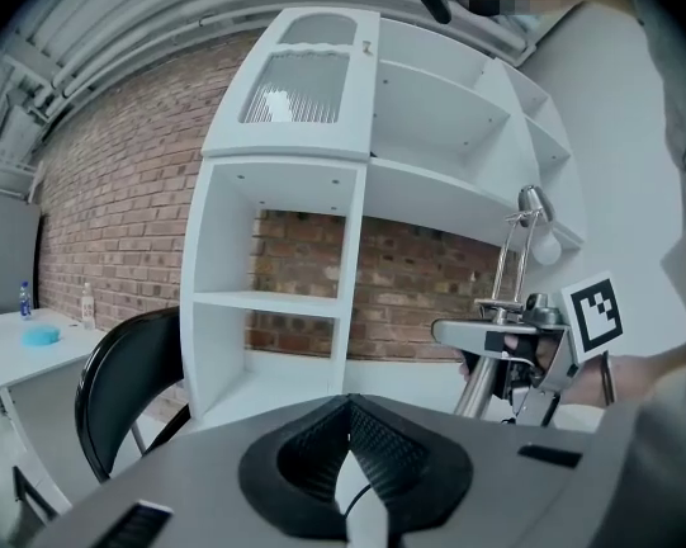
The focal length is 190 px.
[INFO] the spot at (x=187, y=416) or the spot at (x=431, y=230) farther away: spot at (x=431, y=230)
[INFO] Distance (the spot at (x=431, y=230), the spot at (x=261, y=297)) (centimetres): 57.1
[INFO] depth difference (the spot at (x=387, y=316) farther than the spot at (x=335, y=126)) (centimetres): 31.5
